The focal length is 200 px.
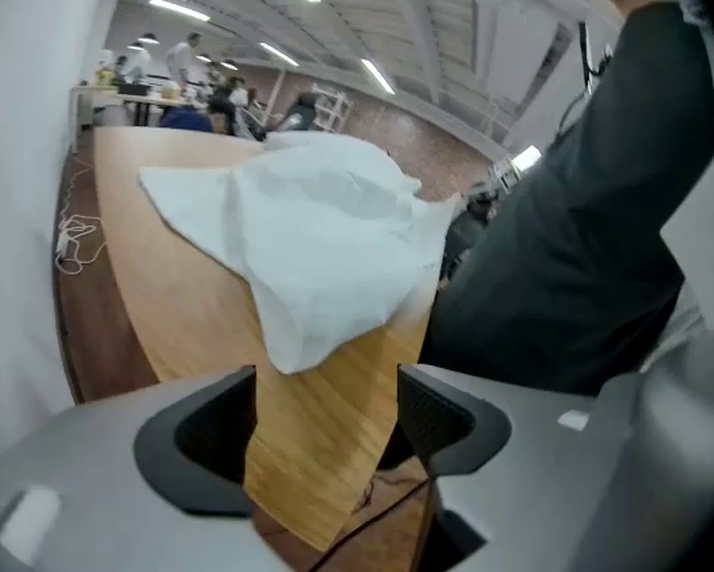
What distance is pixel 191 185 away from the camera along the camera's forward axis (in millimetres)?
235

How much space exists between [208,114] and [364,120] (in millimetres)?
5190

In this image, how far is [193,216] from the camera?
0.224 m

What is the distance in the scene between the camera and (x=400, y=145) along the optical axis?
4.459 m

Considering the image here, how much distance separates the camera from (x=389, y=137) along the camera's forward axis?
14.624 feet

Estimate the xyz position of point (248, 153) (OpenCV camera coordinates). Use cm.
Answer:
(-31.0, -39.2, 47.0)

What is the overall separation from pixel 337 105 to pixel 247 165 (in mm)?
5905

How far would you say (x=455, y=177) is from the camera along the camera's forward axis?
4.297 m

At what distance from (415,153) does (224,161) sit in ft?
17.571

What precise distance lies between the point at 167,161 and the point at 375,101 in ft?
20.167

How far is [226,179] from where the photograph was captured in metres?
0.274

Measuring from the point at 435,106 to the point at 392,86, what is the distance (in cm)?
108.6

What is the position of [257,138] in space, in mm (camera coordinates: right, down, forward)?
(-878, -1342, 1422)

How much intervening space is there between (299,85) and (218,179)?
24.189 feet

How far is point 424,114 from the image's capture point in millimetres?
3849

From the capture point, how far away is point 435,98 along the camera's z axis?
3.170 metres

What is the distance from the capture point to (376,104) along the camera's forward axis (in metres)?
4.191

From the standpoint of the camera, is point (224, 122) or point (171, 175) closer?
point (171, 175)

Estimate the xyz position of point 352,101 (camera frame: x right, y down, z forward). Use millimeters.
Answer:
(34, -5085, 4340)
